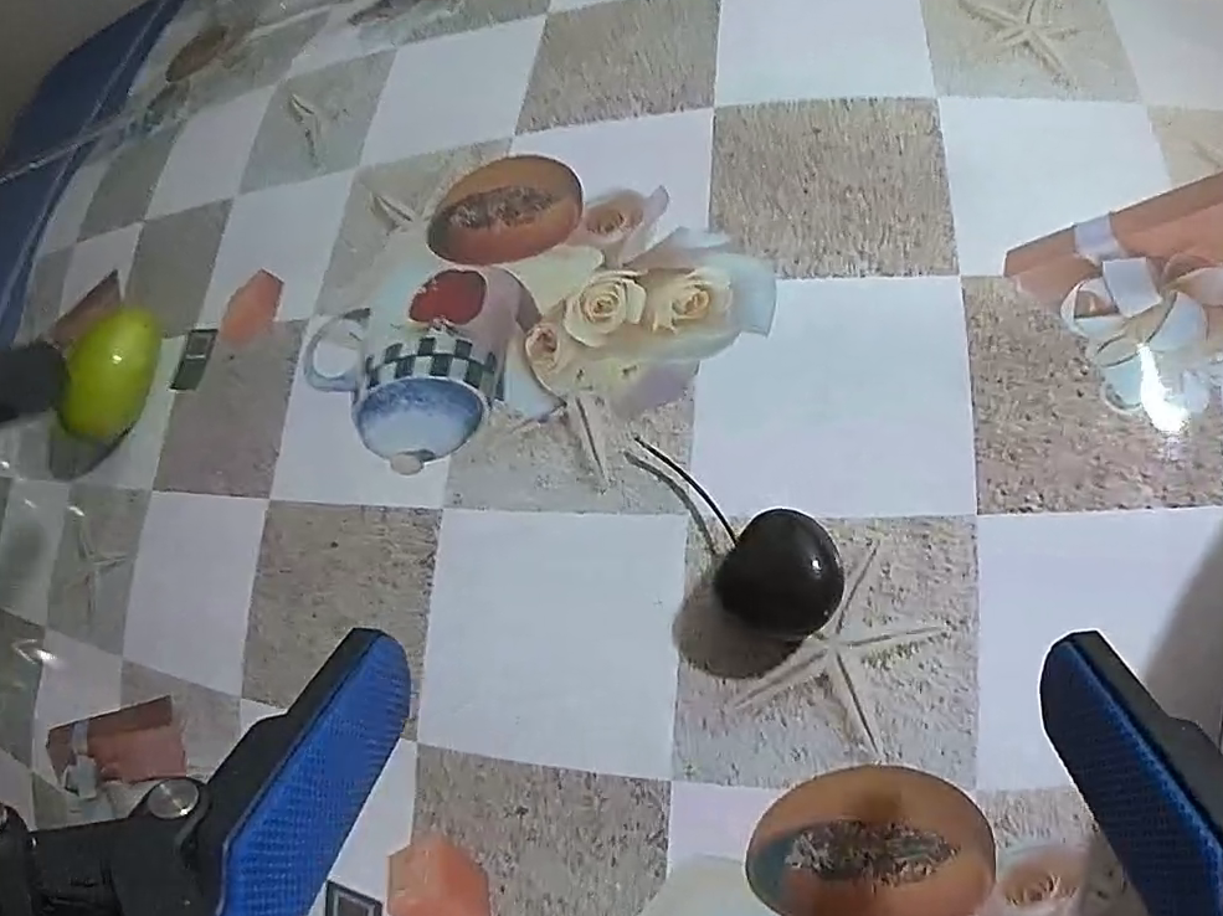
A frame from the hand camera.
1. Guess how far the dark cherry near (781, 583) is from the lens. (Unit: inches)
5.9 inches
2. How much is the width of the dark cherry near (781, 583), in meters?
0.025 meters
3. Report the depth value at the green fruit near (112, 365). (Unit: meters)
0.213 meters
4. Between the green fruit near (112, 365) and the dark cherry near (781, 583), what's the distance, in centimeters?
24.7 centimeters
